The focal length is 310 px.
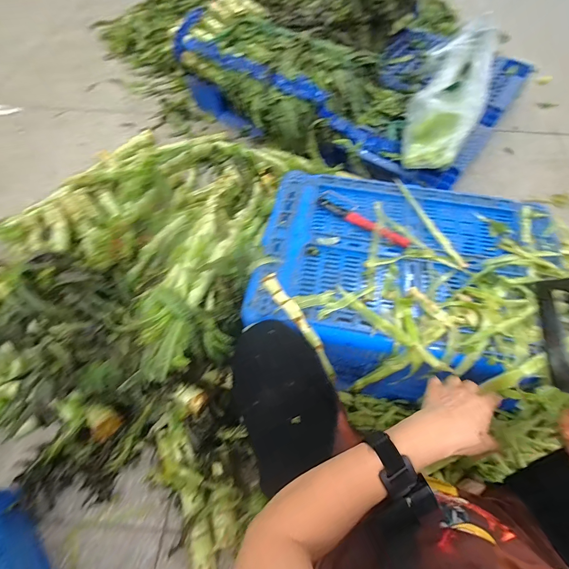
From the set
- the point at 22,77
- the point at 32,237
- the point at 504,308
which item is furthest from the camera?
the point at 22,77

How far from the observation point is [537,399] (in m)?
0.467

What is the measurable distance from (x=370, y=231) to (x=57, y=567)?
0.945 m

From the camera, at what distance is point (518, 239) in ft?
1.933

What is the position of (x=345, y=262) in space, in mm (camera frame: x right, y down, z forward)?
(120, -43, 585)

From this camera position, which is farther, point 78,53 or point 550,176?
point 78,53

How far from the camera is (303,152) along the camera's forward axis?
1.100 m

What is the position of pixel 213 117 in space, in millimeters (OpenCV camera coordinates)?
(-317, -764, 1416)

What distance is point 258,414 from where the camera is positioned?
45.5cm

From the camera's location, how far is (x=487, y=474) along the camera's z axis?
61.0 cm

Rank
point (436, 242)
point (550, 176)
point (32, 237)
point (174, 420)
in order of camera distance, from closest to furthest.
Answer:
point (436, 242) < point (174, 420) < point (32, 237) < point (550, 176)

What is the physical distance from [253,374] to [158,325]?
257 millimetres

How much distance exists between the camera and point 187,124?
1403mm

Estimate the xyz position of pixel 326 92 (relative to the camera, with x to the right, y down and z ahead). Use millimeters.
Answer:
(153, -678, 1063)

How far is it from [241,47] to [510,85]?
1157 mm

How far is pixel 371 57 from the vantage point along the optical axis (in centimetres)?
111.3

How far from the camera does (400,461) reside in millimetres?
310

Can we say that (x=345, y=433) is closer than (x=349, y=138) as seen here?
Yes

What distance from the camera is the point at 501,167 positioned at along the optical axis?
4.164 feet

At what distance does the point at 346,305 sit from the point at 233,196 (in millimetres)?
468

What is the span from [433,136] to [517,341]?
769mm

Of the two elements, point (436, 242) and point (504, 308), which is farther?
point (436, 242)

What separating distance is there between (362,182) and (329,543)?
24.86 inches
